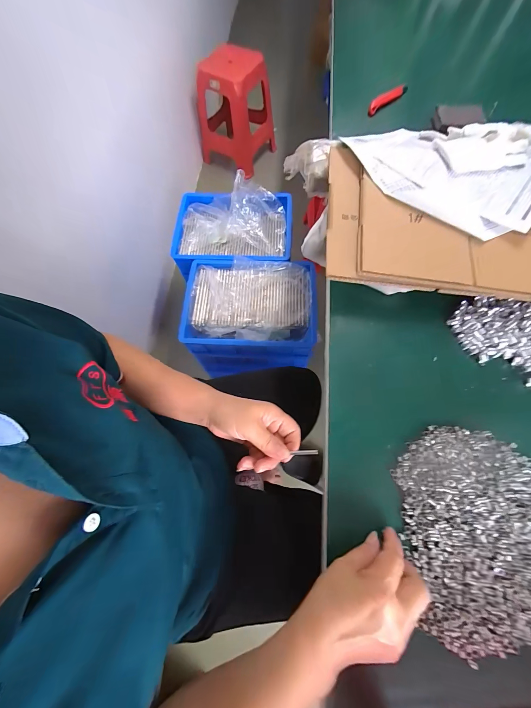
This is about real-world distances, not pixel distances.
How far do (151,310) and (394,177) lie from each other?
47.72 inches

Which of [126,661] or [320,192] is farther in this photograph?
[320,192]

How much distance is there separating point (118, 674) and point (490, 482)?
0.42 m

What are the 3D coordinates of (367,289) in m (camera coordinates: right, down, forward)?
(0.176, -0.111, 0.460)

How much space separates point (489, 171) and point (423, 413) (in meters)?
0.43

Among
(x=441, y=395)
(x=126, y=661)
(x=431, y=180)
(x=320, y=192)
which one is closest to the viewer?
(x=126, y=661)

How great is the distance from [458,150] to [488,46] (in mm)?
1284

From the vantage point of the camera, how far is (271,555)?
0.54m

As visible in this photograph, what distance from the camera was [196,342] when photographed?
79.8 cm

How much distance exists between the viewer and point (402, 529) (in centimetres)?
32.7

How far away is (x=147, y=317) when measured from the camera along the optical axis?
1374 mm

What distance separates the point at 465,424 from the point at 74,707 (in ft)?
1.49

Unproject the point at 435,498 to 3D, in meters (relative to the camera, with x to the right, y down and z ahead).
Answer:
(0.212, 0.179, 0.331)

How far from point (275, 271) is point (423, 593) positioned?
2.603 feet

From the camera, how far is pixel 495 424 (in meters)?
0.37

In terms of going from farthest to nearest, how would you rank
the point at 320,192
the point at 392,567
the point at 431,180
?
the point at 320,192, the point at 431,180, the point at 392,567

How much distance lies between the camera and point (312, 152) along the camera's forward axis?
1.708 ft

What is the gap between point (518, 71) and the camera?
103.0 cm

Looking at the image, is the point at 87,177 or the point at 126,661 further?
the point at 87,177

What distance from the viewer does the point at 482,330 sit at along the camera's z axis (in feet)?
1.35

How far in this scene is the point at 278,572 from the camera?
522 millimetres

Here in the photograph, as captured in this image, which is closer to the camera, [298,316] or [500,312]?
[500,312]

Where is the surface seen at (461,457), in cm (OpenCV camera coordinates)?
(25.6, 13.6, 34.8)
